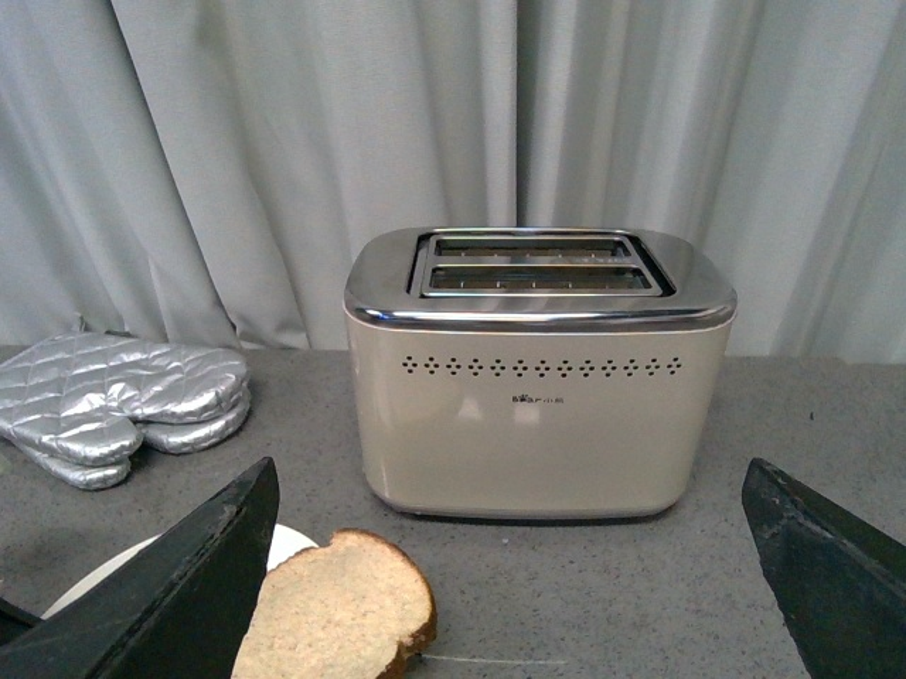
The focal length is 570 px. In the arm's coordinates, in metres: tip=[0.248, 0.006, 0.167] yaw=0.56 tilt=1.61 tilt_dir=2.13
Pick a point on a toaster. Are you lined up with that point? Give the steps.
Toaster: at (538, 410)
Where the gripper would land if lowered vertically: below the picture
Offset right in the picture: about 0.040 m
Offset up in the picture: about 0.217 m
Picture right, in the arm's axes = (cos(yaw), sin(yaw)) = (cos(0.56), sin(0.56)) = (0.847, 0.531)
Picture up, in the arm's axes = (-sin(yaw), cos(yaw)) = (-0.531, 0.847)
Move = offset right * picture right + offset up * picture up = 0.040 * (0.847, 0.531) + 0.217 * (-0.531, 0.847) = (-0.081, 0.205) m
New position = tip + move = (0.248, 0.006) + (-0.081, 0.205) = (0.167, 0.211) m
Length of the move = sqrt((-0.081)^2 + 0.205^2) = 0.220 m
Lined up (within 0.02 m)? 0.220 >= 0.02, so no
